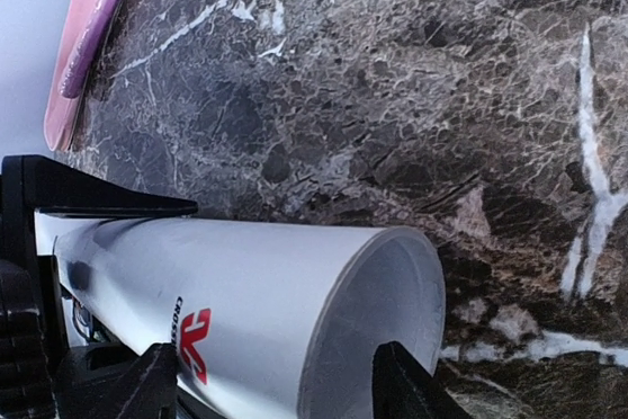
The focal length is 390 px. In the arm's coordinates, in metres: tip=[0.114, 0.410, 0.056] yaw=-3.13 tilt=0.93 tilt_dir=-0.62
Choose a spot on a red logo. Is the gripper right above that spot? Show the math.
Red logo: pixel (195, 329)
Going straight down, the gripper lands at: (274, 363)
Error right in the picture ≈ -0.010 m
Error up in the picture ≈ 0.012 m
Picture right, in the arm's axes = (cos(yaw), sin(yaw)) = (cos(-3.13), sin(-3.13)) = (-1.000, -0.012)
Picture up, in the arm's axes = (-sin(yaw), cos(yaw)) = (0.012, -1.000)
Move = error right * picture right + error up * picture up = -0.010 * (-1.000, -0.012) + 0.012 * (0.012, -1.000) = (0.010, -0.012) m
Target = tip + move = (0.114, 0.410) + (0.010, -0.012) = (0.124, 0.398) m
Length of the move = sqrt(0.010^2 + (-0.012)^2) = 0.016 m
Lined up (within 0.02 m)? 0.016 < 0.02, so yes
